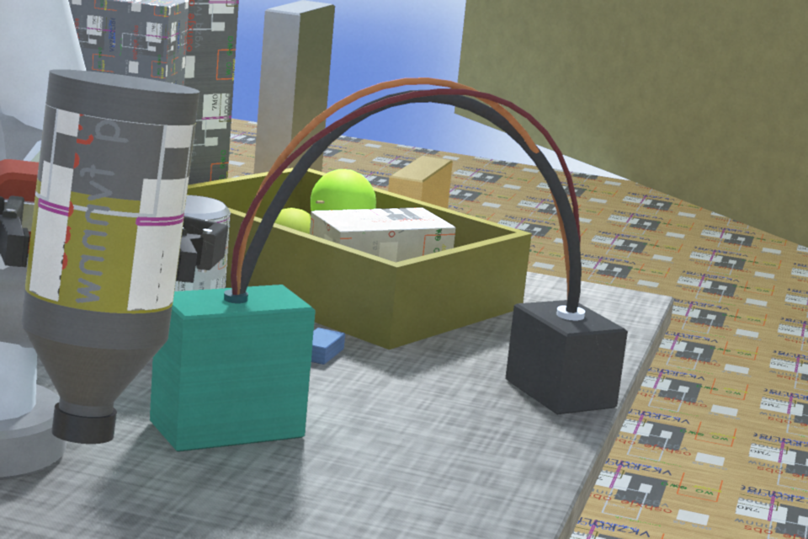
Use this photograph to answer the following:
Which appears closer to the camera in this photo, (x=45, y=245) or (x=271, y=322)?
(x=45, y=245)

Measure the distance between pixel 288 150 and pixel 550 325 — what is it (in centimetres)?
28.9

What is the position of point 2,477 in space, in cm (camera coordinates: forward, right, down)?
(102.6, -26.5, 13.7)

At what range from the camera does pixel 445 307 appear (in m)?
1.397

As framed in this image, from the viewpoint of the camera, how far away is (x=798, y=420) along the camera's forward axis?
362.6cm

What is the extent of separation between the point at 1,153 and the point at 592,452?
19.25 inches

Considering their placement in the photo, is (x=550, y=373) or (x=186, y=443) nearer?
(x=186, y=443)

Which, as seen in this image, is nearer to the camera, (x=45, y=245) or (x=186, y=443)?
(x=45, y=245)

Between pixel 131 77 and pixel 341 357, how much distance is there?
1.946ft

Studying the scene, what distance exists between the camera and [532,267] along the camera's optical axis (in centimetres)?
465.7

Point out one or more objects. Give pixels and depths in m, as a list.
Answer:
- block (326, 345): 1.297 m

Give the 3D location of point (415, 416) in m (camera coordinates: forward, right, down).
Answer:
(1.206, 0.009, 0.114)

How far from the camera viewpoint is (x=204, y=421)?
3.607ft

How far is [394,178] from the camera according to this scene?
13.100ft

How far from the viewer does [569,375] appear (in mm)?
1229

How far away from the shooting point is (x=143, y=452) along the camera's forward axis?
1092 millimetres

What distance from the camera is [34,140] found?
963 millimetres

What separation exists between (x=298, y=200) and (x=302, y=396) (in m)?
0.544
